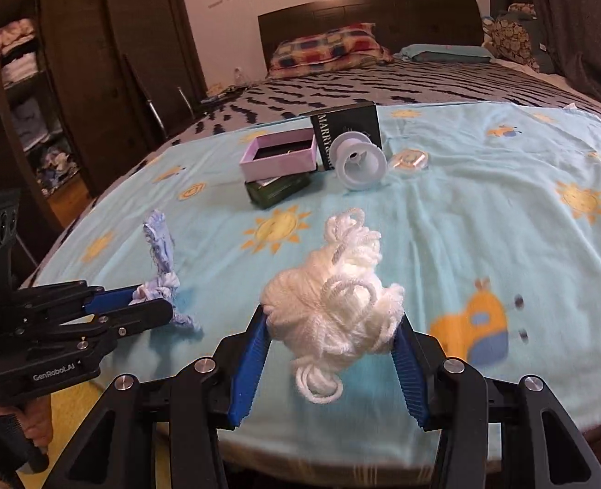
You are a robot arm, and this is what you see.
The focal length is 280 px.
Input: I want to know how far the spot at pixel (357, 75) is from the camera. (Unit: mm)
Output: 1035 mm
Input: How far does the camera sit from the spot at pixel (516, 340)? (Unit: mm)
Output: 112 mm
Input: For my depth test, please say which of the spot at pixel (283, 337) and the spot at pixel (413, 82) is the farther object.
Output: the spot at pixel (413, 82)
Input: Out of the spot at pixel (138, 120) and the spot at pixel (415, 209), which is closer in?
Output: the spot at pixel (415, 209)
